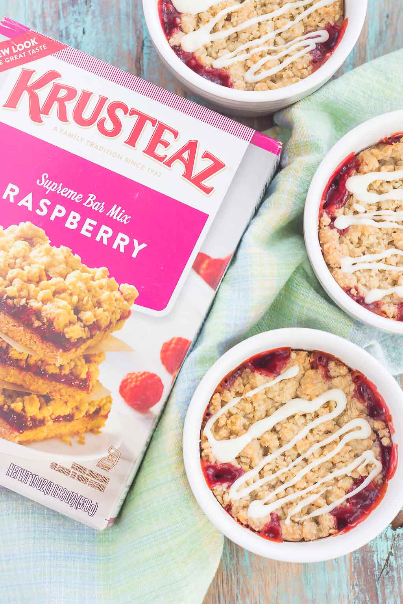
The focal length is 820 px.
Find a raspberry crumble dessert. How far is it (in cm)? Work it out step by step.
Position in the image: (296, 446)
Edges: (211, 396), (382, 494)
Apparent size = √((382 − 211)² + (494 − 396)²) = 197 px
Real size ≈ 8.3 cm
Distance = focal length × real size ÷ apparent size = 820 × 8.3 ÷ 197 = 34.5 cm
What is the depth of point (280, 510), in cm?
34.5
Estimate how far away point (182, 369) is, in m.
0.358
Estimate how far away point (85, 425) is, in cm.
34.9
